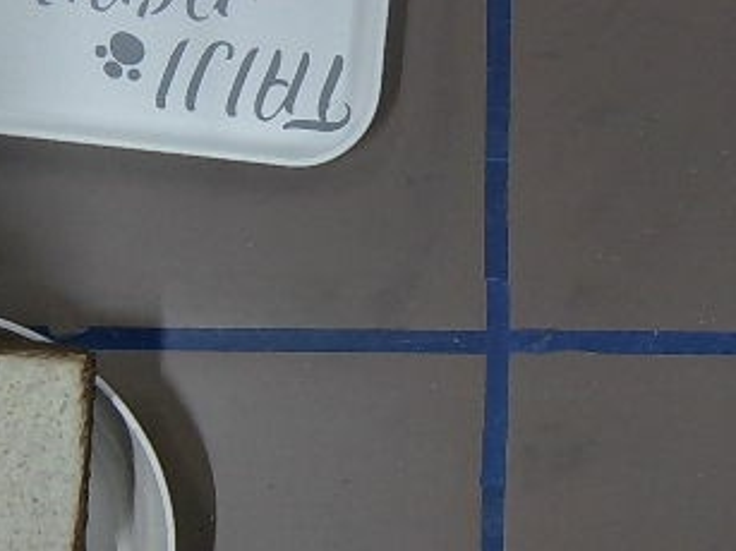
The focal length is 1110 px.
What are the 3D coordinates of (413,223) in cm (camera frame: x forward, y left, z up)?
(47.1, -1.9, 2.2)

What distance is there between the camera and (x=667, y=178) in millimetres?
460

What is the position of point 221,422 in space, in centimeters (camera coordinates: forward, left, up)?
(48.4, 6.3, -6.4)

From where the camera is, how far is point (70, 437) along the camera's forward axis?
1.486 ft

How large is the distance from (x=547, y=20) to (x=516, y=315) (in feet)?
0.407

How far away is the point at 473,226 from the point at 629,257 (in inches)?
2.66

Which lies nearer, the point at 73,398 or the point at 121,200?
the point at 73,398

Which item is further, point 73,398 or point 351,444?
point 351,444

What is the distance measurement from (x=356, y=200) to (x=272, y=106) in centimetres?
5.2

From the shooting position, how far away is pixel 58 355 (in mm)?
450

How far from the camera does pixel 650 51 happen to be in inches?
18.00

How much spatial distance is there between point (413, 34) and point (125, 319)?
17.2 cm

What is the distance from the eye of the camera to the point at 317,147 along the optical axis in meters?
0.470

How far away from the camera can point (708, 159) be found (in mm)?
458

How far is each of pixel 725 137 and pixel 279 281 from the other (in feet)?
0.649

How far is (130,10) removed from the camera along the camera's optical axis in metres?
0.474

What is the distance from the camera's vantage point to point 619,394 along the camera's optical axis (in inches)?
18.40

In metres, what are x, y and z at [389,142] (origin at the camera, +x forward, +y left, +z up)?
(0.469, -0.009, 0.056)

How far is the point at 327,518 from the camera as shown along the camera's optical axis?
19.00 inches

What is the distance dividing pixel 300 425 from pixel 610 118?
0.609 feet
